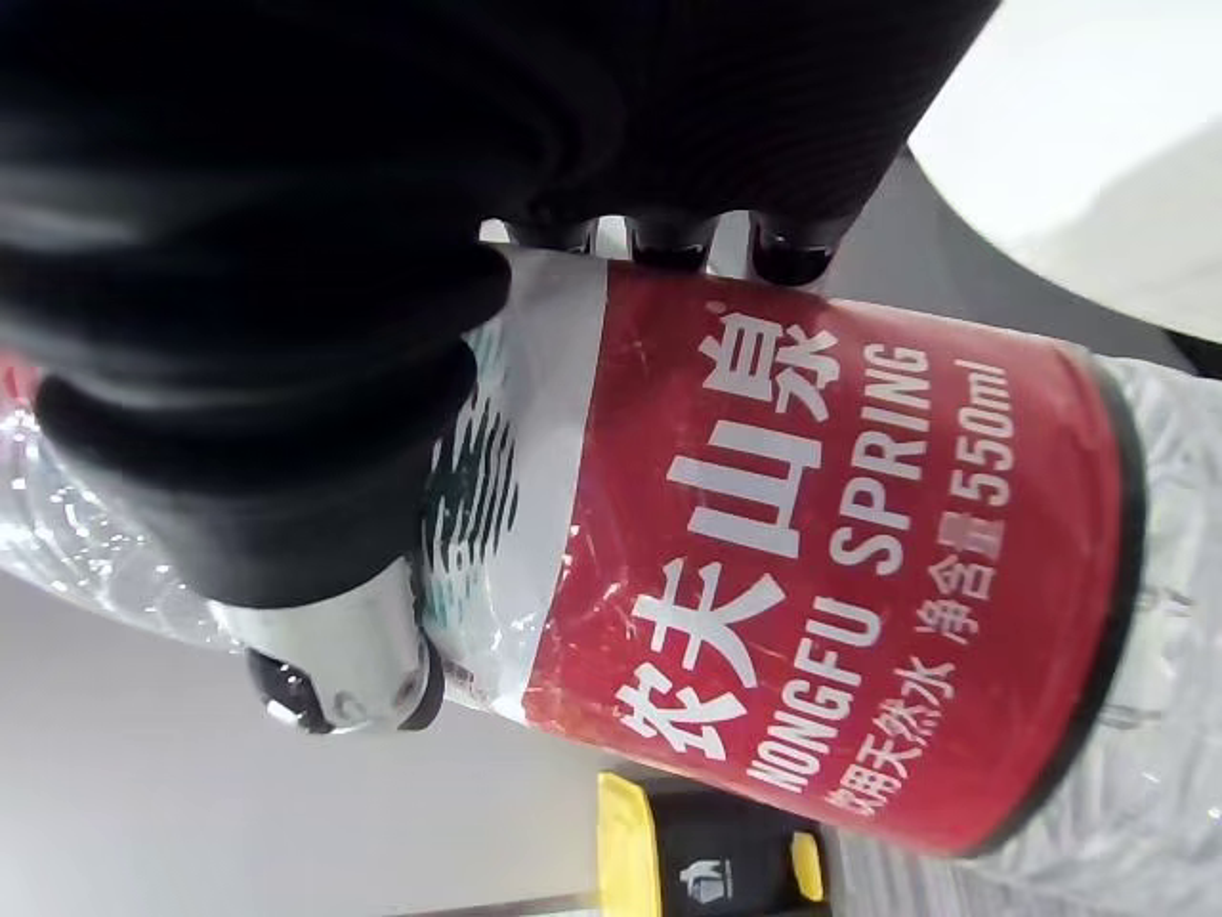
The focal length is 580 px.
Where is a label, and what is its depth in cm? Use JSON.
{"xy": [833, 600], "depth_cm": 7.5}
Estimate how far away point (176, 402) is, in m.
0.05
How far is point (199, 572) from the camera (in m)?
0.06
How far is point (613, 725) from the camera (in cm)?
8.7
